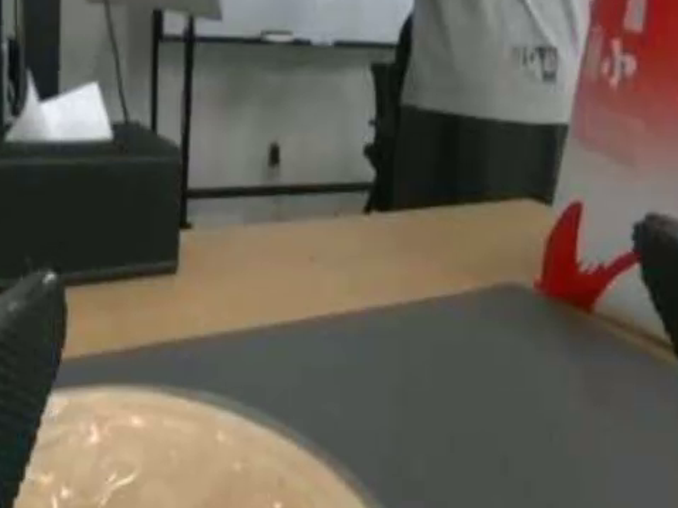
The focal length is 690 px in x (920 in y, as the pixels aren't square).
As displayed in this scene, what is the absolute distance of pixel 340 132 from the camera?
317.2cm

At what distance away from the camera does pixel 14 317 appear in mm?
99

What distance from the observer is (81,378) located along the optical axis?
47.8 centimetres

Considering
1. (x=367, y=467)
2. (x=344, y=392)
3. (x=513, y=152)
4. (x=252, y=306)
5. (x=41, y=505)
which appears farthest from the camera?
(x=513, y=152)

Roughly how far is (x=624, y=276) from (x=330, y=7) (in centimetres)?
238.7

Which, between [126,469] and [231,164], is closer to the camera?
[126,469]

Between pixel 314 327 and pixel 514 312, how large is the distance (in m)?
0.216

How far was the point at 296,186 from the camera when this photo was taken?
3129mm

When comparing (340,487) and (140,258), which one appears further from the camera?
(140,258)

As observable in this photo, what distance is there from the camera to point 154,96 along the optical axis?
255.5cm

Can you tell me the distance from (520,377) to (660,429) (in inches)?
4.09

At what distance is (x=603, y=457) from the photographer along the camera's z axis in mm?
490

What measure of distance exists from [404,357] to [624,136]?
0.834ft

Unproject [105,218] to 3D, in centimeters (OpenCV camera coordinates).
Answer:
(-21.3, -2.4, 61.5)

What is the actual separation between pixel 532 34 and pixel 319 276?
2.081 ft

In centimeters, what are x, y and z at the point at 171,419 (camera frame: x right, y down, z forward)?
(-7.7, 5.7, 31.4)

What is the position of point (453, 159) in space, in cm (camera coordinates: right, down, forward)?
(20.0, -12.6, 122.0)

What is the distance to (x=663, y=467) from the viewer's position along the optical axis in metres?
0.491

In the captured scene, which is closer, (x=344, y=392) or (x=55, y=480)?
(x=55, y=480)

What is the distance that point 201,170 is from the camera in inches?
114.94

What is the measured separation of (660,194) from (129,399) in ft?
1.598

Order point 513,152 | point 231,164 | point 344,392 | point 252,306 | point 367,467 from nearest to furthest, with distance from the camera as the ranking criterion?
point 367,467 < point 344,392 < point 252,306 < point 513,152 < point 231,164

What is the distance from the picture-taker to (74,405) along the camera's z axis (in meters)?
0.307
